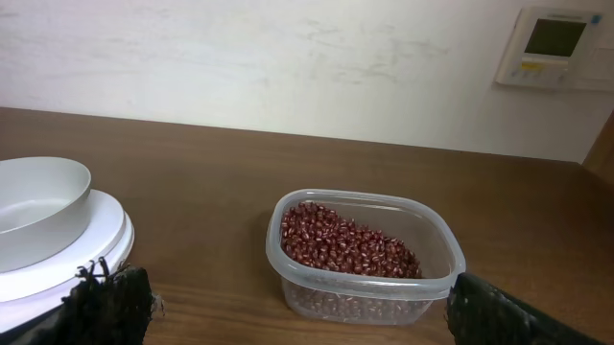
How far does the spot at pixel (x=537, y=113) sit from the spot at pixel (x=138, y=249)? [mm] roughly 704 mm
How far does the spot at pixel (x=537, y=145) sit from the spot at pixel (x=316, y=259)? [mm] roughly 607 mm
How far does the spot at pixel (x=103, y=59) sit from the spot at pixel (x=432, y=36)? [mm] roughly 597 mm
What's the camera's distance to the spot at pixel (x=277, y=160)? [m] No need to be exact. roughly 0.52 m
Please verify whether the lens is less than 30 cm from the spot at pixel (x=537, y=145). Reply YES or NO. NO
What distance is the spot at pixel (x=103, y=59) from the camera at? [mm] roughly 572 mm
